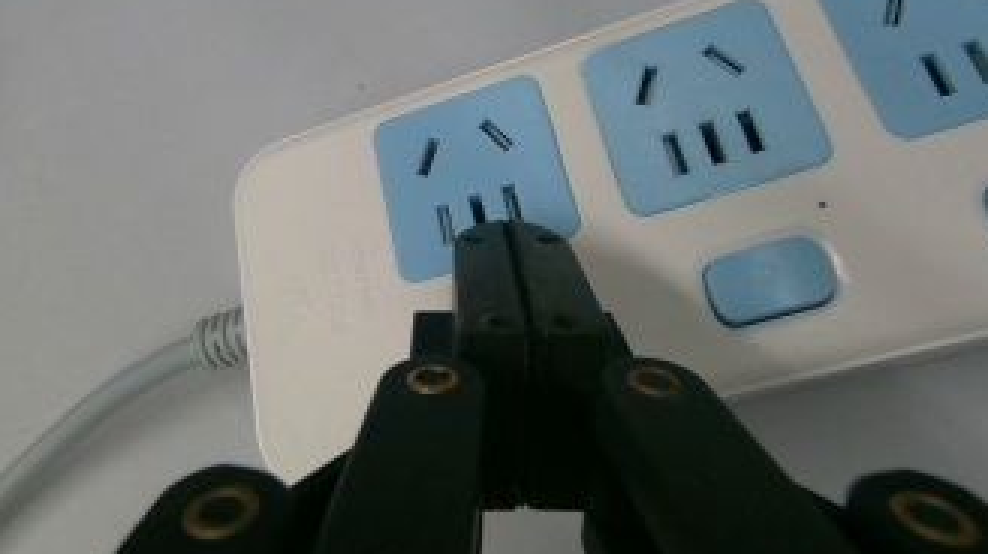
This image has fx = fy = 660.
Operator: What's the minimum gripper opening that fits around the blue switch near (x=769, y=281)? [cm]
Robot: 1.2 cm.
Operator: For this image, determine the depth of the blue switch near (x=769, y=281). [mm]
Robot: 101 mm.
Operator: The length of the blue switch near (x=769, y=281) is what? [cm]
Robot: 1.9 cm.
